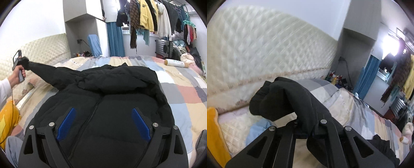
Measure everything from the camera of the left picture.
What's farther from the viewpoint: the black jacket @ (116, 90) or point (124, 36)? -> The farther one is point (124, 36).
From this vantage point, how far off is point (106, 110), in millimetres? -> Around 252 millimetres.
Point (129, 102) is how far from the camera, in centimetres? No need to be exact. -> Close to 27 centimetres.
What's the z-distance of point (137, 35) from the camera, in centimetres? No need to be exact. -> 166 centimetres.
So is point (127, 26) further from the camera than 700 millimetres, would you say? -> Yes
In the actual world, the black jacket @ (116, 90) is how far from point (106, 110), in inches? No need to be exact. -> That's roughly 4 inches.
